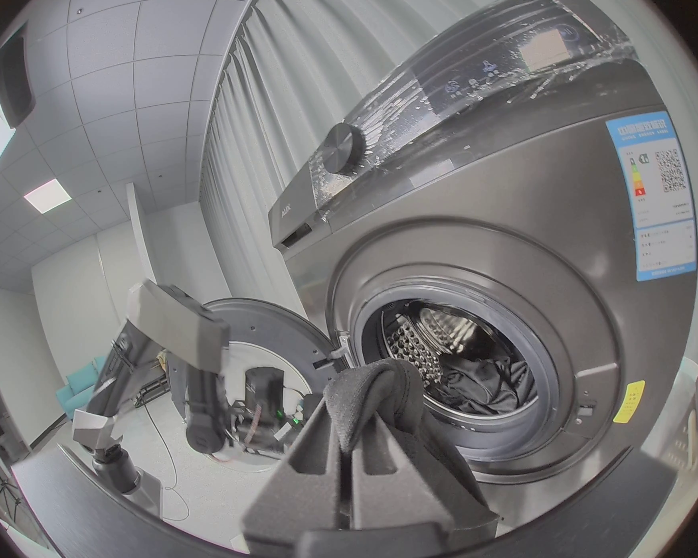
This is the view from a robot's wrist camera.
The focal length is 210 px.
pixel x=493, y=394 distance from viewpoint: 33 centimetres.
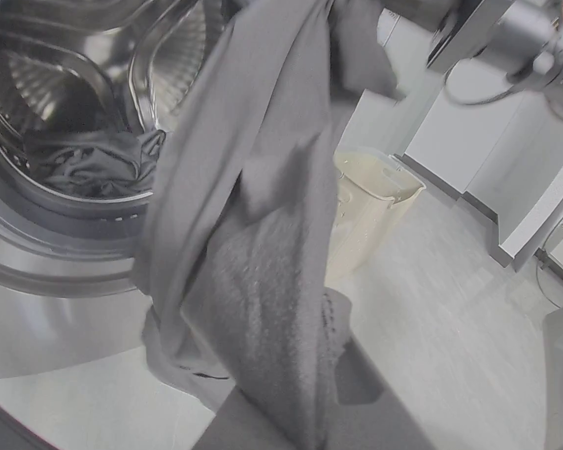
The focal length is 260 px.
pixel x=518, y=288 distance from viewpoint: 122 centimetres.
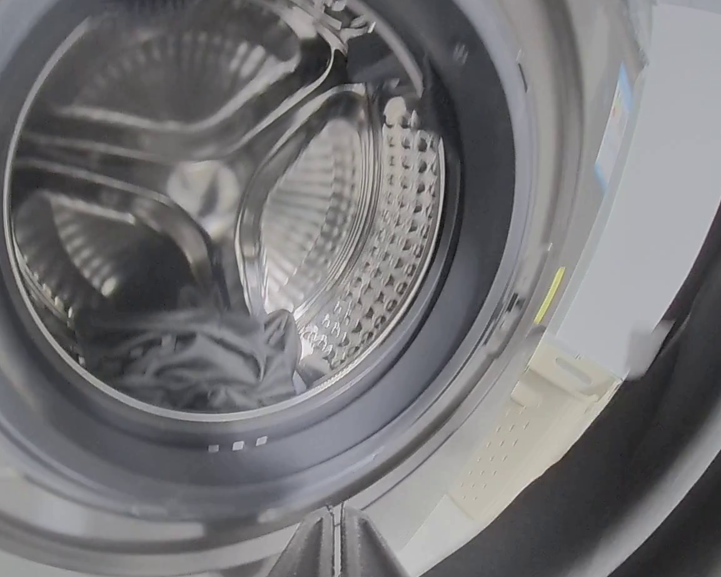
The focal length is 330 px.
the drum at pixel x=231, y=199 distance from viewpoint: 37 centimetres.
